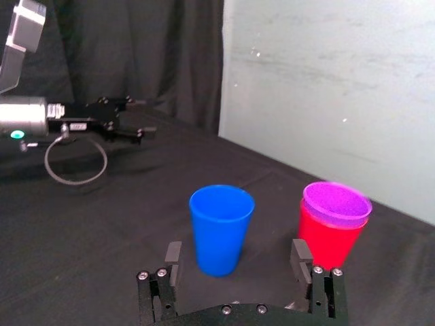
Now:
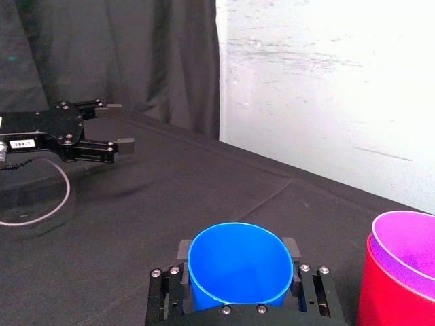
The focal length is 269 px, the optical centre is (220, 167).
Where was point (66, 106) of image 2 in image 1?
[106, 100]
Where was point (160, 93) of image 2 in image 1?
[168, 90]
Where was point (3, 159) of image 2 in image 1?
[67, 136]
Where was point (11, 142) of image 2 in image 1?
[71, 124]
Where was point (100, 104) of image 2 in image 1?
[129, 101]
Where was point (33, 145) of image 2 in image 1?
[85, 127]
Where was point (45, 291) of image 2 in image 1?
[95, 227]
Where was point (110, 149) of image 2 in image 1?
[139, 135]
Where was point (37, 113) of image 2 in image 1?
[87, 104]
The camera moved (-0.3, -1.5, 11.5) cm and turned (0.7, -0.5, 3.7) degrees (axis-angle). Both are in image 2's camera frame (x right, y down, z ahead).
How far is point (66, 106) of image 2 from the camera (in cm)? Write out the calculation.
Same point in image 1: (106, 100)
Lens distortion: small
Without the rotation = (106, 100) rotated by (-0.7, 0.5, -3.7) degrees = (105, 111)
Disparity in x = 105 - 66 = 39 px
Pixels from centre = 105 - 220 = -115 px
Depth = (focal length * move right - pixels from centre * move ahead) / disparity = (269 * (-0.3) - (-115) * 11.5) / 39 = (-80.7 - (-1322.5)) / 39 = 1241.8 / 39 = 31.8 cm
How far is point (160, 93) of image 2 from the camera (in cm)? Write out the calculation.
Same point in image 1: (168, 90)
Lens distortion: small
Without the rotation = (168, 90) rotated by (-0.7, 0.5, -3.7) degrees = (166, 97)
Disparity in x = 166 - 160 = 6 px, too small to triangulate
Estimated depth: about 82.5 cm
